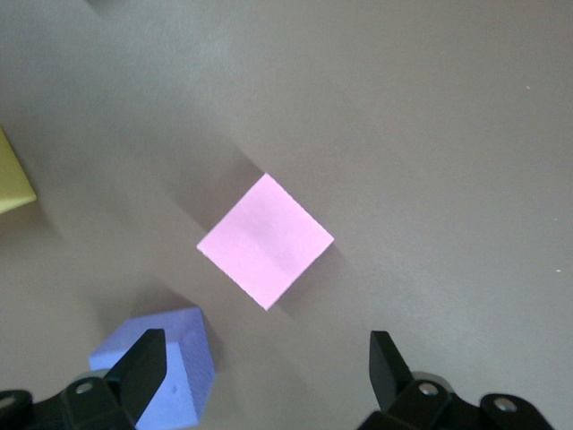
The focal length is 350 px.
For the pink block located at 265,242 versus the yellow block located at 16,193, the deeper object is the yellow block.
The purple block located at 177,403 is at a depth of 22.4 centimeters.
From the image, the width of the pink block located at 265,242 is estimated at 6.2 centimeters.
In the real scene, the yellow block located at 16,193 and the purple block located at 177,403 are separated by 18.7 centimeters, point to point.
